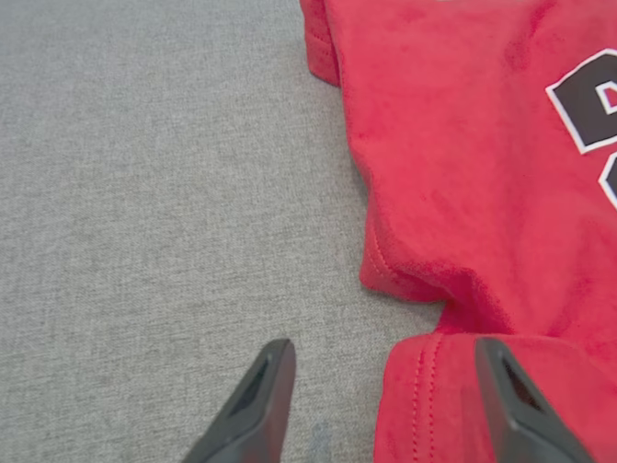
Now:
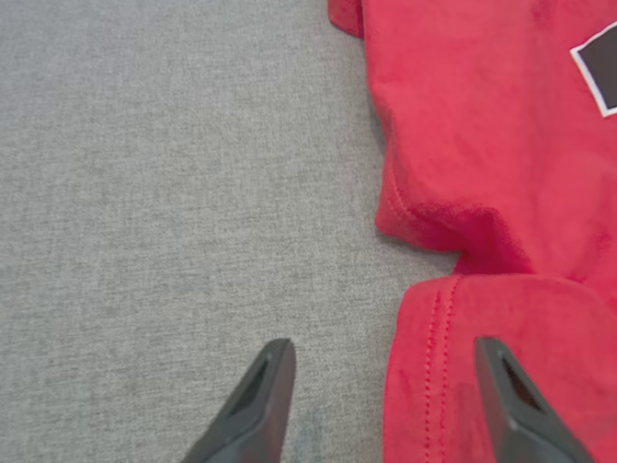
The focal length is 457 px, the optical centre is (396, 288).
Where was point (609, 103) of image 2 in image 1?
[585, 140]
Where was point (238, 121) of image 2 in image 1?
[223, 179]
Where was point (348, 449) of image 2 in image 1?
out of view
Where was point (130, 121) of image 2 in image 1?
[117, 185]
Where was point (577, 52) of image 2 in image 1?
[552, 90]
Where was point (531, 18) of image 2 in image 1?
[504, 61]
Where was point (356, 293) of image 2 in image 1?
[344, 348]
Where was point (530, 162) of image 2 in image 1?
[508, 209]
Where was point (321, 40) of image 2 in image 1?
[302, 91]
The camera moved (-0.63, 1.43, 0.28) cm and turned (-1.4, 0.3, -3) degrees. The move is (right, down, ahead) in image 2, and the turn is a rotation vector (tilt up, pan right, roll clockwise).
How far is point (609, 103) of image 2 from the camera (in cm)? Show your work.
Same point in image 1: (585, 140)
Lens distortion: small
With the camera's turn undone = (585, 140) rotated by (1.4, -0.3, 3) degrees = (592, 138)
Parallax in y = 138 − 103 = 35 px
Pixels from centre = 138 − 288 = -150 px
Depth = (focal length × move down − pixels from centre × move ahead) / parallax = (457 × 1.43 − (-150) × 0.28) / 35 = (653.51 − (-42)) / 35 = 695.51 / 35 = 19.9 cm
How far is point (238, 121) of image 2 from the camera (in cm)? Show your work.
Same point in image 1: (223, 179)
Lens distortion: small
With the camera's turn undone = (223, 179) rotated by (1.4, -0.3, 3) degrees = (225, 158)
Parallax in y = 158 − 121 = 37 px
Pixels from centre = 158 − 288 = -130 px
Depth = (focal length × move down − pixels from centre × move ahead) / parallax = (457 × 1.43 − (-130) × 0.28) / 37 = (653.51 − (-36.4)) / 37 = 689.91 / 37 = 18.6 cm
